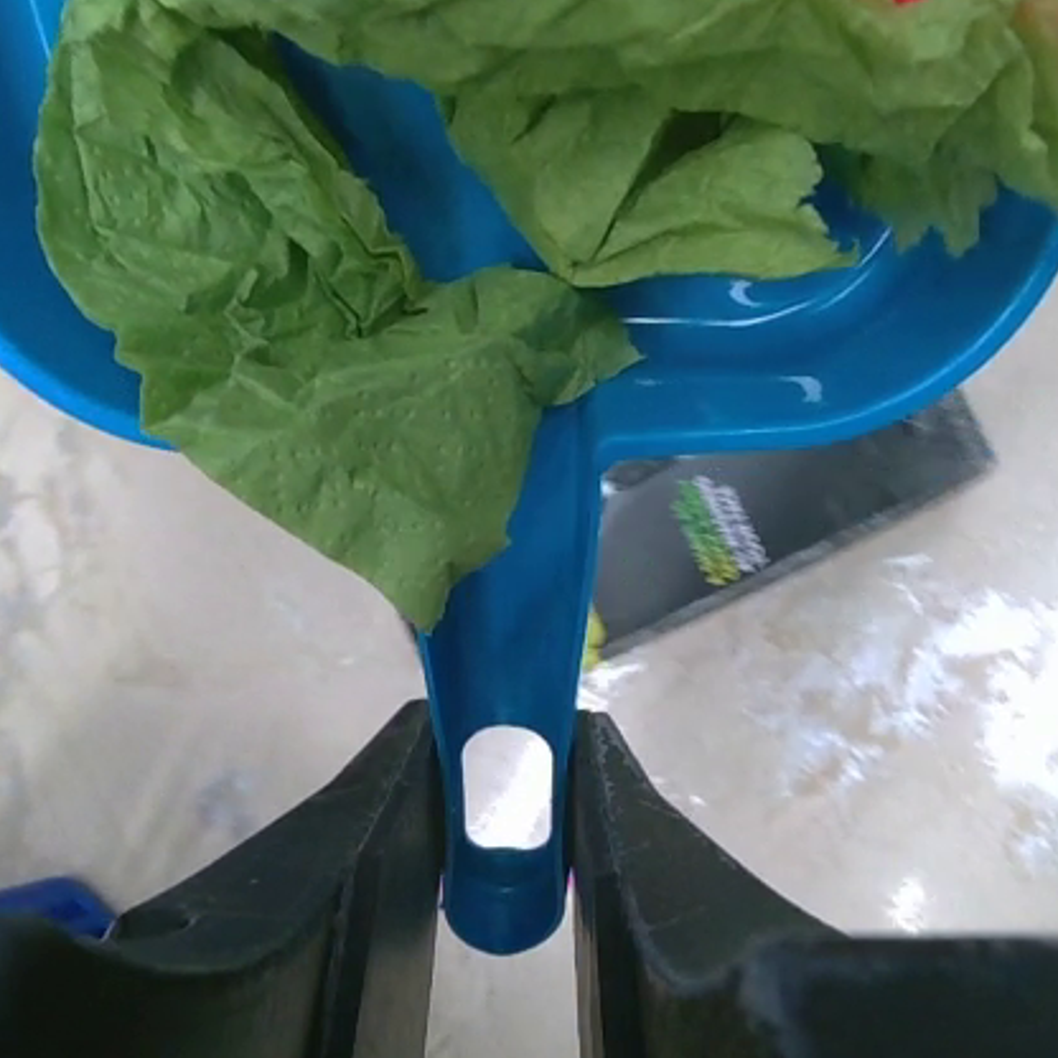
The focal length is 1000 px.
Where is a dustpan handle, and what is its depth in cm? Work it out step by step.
Pixel: (504, 647)
Endpoints: (425, 671), (575, 685)
Size in pixels = sqrt((575 - 425)^2 + (685 - 671)^2) = 151 px
Actual size ≈ 1.9 cm
Distance from the camera = focal length * actual size / size in pixels = 1000 * 1.9 / 151 = 12.6 cm
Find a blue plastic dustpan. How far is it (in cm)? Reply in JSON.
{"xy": [815, 359], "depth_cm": 11.0}
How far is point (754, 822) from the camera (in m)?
0.365
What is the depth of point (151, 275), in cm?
9.6
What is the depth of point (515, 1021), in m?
0.383
